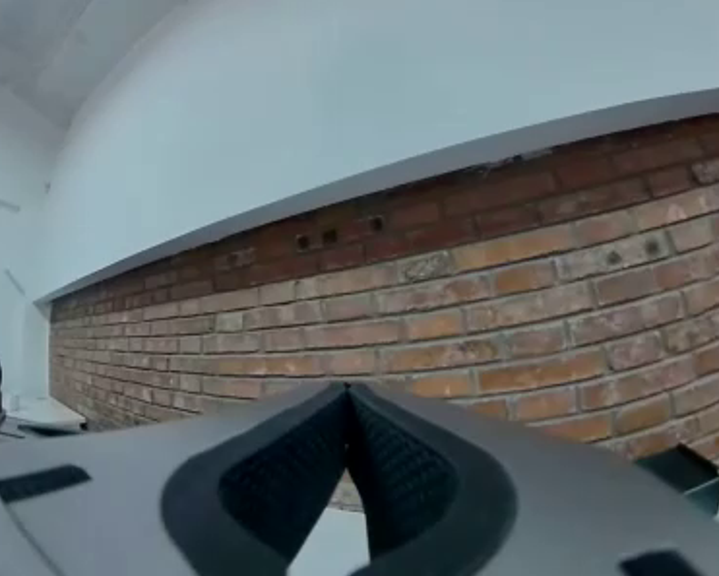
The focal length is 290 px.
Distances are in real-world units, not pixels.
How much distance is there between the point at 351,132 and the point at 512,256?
1.314ft

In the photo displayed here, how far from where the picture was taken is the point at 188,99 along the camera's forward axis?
81.5cm

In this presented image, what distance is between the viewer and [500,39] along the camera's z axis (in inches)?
16.71

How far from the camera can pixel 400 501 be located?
0.083 m

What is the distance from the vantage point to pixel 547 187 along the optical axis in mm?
509

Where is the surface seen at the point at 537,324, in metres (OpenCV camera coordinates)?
(0.327, 0.075, 0.502)

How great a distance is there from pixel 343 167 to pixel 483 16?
463 millimetres

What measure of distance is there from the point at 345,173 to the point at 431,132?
0.576 ft

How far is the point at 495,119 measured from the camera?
424 mm

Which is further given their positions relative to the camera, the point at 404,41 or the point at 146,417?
the point at 146,417

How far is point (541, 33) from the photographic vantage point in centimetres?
39.2

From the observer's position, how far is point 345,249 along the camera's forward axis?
0.668 m

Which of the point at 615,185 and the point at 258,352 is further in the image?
the point at 258,352

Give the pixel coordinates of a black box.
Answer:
[683,470]

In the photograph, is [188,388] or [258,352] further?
[188,388]

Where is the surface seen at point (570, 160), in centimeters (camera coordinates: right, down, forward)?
(43.8, -24.6, 49.1)

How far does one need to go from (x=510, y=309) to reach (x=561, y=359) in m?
0.131

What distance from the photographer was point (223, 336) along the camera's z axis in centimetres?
78.6
